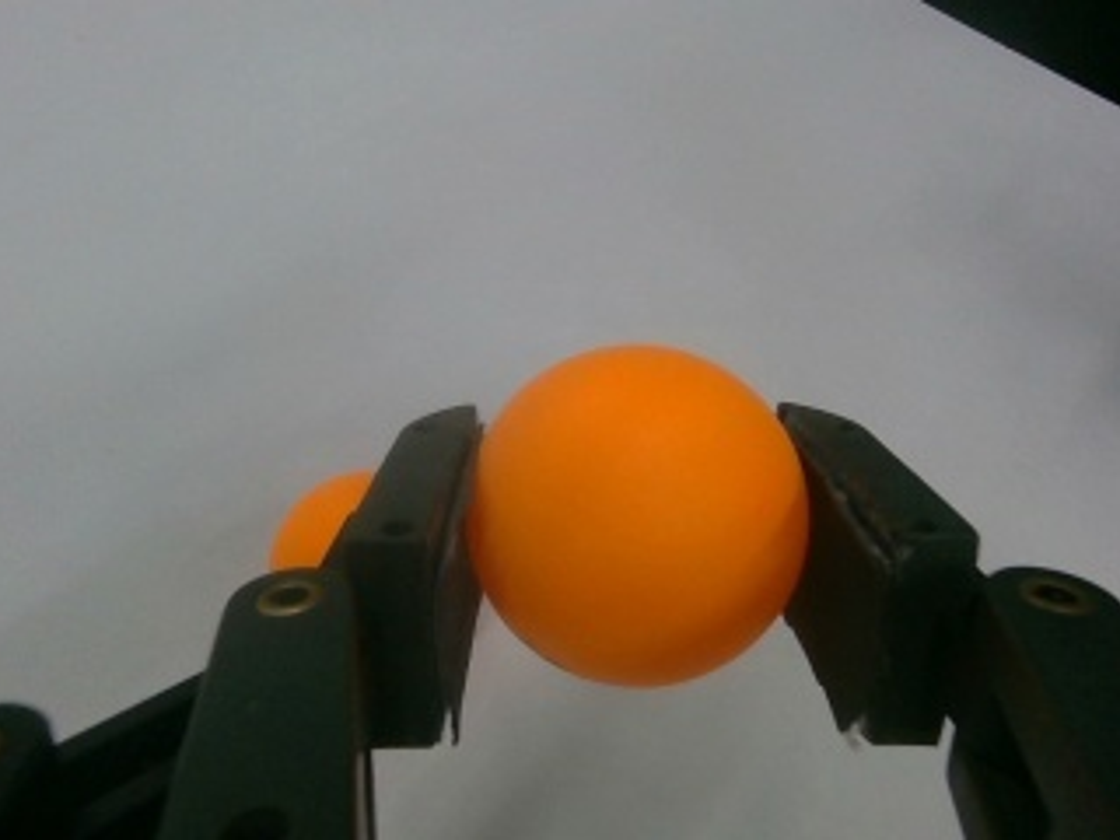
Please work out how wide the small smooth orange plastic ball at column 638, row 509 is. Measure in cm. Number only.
3
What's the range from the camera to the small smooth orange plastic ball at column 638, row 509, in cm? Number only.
7
